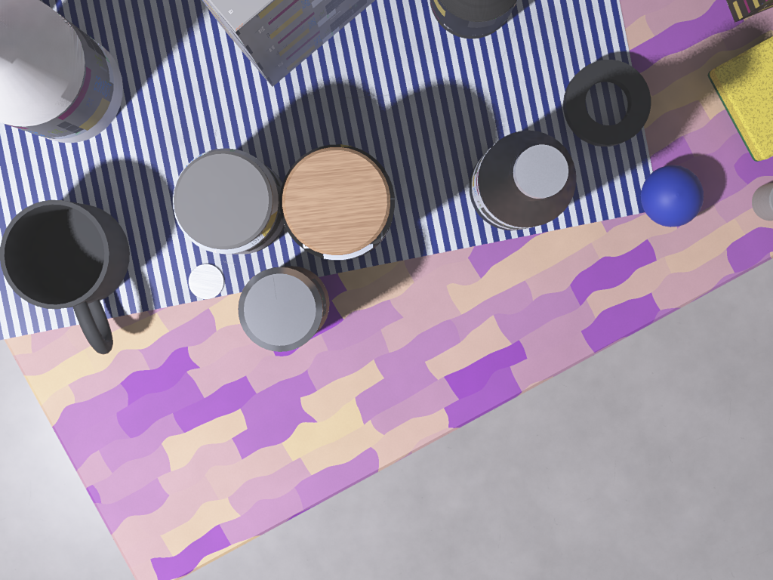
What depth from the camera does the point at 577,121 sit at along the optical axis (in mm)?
1166

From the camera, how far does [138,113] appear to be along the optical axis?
118.5 centimetres

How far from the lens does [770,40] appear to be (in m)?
1.157

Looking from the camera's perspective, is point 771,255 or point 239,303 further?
point 771,255

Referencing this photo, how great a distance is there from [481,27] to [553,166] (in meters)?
0.203

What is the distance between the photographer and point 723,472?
194.1cm

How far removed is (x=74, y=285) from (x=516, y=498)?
0.877m

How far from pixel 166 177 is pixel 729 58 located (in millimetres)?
404

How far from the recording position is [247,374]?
118.9 cm

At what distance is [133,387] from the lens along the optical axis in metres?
1.190

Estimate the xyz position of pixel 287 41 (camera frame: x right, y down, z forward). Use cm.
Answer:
(-6.1, -15.5, 105.4)

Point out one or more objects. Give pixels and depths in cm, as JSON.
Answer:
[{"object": "bottle", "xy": [522, 181], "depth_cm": 95.5}, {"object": "jar", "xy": [337, 202], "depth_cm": 104.9}]

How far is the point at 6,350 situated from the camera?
1.939 m

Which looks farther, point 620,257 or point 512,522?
point 512,522

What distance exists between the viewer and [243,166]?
1.041 meters

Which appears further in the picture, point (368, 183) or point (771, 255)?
point (771, 255)

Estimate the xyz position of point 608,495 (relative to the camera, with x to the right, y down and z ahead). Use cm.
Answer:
(25.5, 23.5, 194.2)

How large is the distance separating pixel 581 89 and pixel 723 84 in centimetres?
9.7
